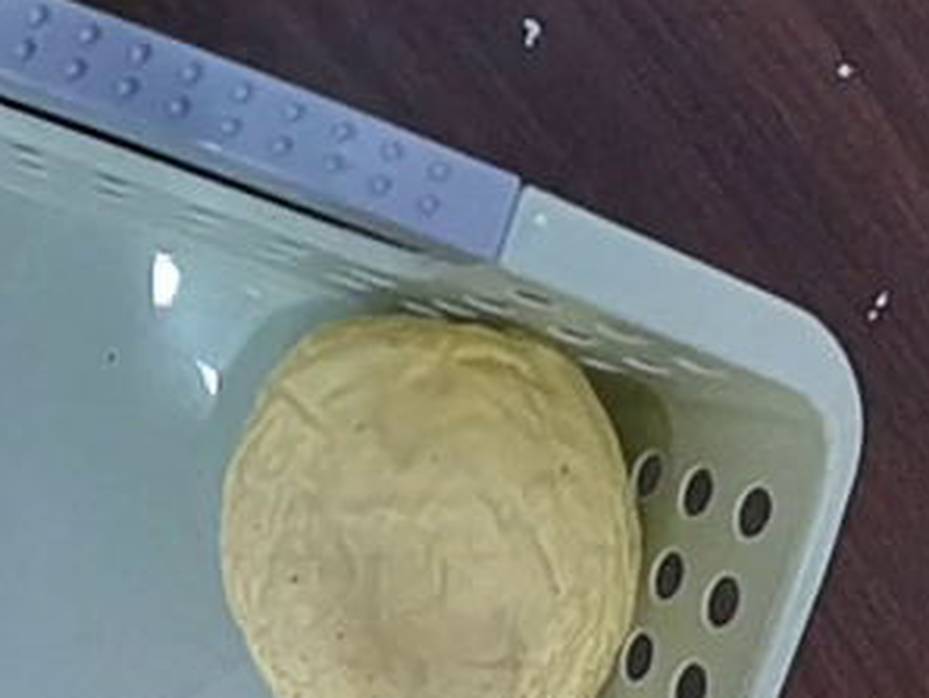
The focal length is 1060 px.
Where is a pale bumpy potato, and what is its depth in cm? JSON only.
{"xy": [426, 492], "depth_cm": 14.5}
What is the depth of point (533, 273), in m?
0.131
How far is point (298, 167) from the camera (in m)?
0.122
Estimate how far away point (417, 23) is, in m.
0.211
